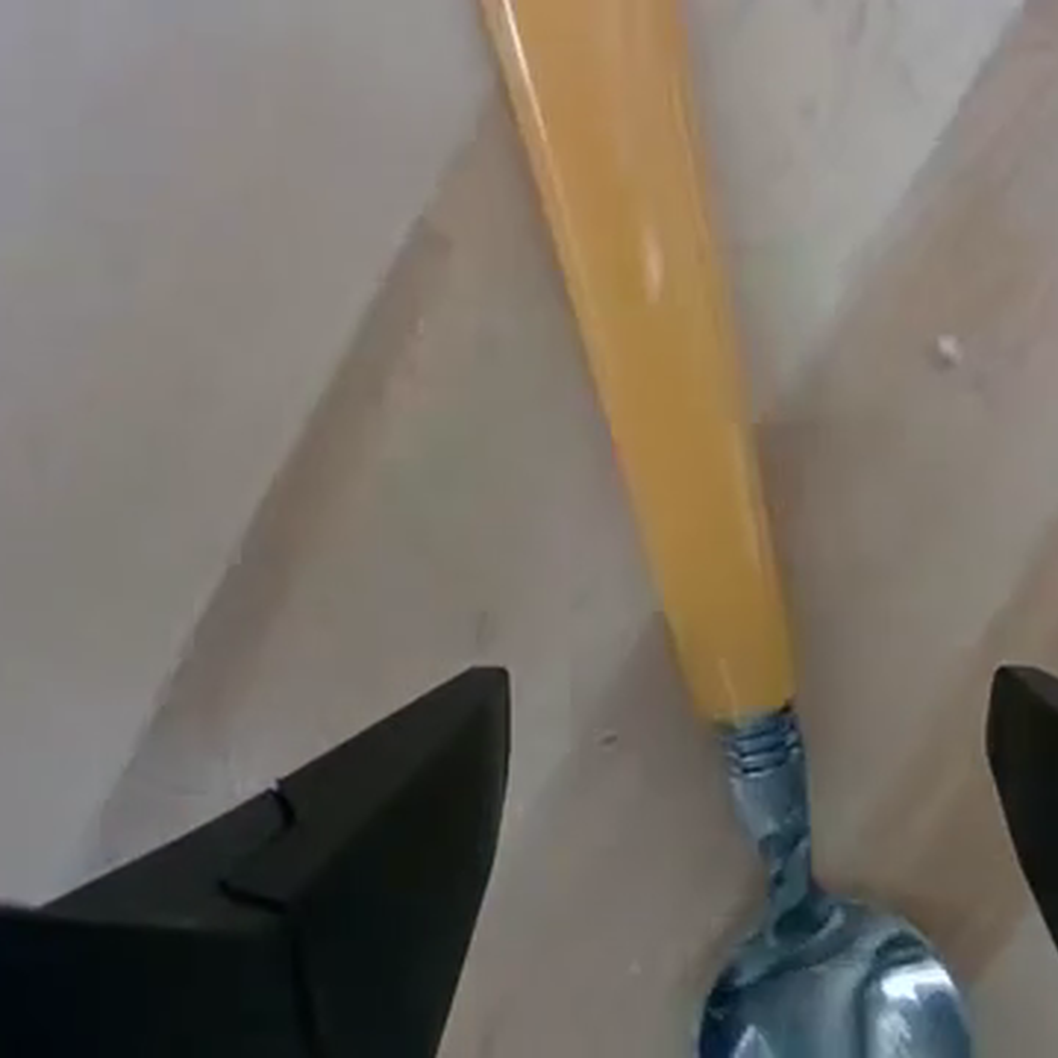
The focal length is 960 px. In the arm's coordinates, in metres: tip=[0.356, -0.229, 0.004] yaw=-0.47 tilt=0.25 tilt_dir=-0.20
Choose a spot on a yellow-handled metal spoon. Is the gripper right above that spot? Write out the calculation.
Yellow-handled metal spoon: pixel (659, 474)
Spot straight below the gripper: (743, 681)
Offset right in the picture ≈ -0.010 m
Offset up in the picture ≈ 0.025 m
Picture right, in the arm's axes = (cos(yaw), sin(yaw)) = (cos(-0.47), sin(-0.47)) = (0.892, -0.453)
Picture up, in the arm's axes = (-sin(yaw), cos(yaw)) = (0.453, 0.892)
Move = offset right × picture right + offset up × picture up = -0.010 × (0.892, -0.453) + 0.025 × (0.453, 0.892) = (0.002, 0.027) m
New position = tip + move = (0.356, -0.229) + (0.002, 0.027) = (0.358, -0.202) m
Length of the move = √(0.002² + 0.027²) = 0.027 m
Lined up (within 0.02 m)? 0.027 ≥ 0.02, so no
